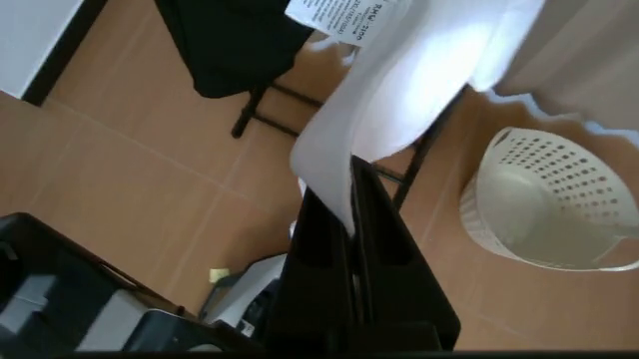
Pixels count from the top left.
Check which of the spot at pixel <277, 57> and the spot at pixel <536, 319> is farther from the camera.
Options: the spot at pixel <277, 57> | the spot at pixel <536, 319>
the spot at pixel <536, 319>

how far the spot at pixel <556, 210> from the spot at pixel <471, 119>
Options: 64 mm | 236 mm | 456 mm | 123 mm
456 mm

What's the range from the camera to the spot at pixel <199, 273>?
Options: 1869 mm | 4021 mm | 2741 mm | 1274 mm
1274 mm

Pick the farther one: the spot at pixel <479, 181> or the spot at pixel <556, 210>.
Options: the spot at pixel <556, 210> | the spot at pixel <479, 181>
the spot at pixel <556, 210>

Out of the spot at pixel <471, 119> and the spot at pixel <17, 106>, which is closer in?
Options: the spot at pixel <471, 119> | the spot at pixel <17, 106>
the spot at pixel <471, 119>

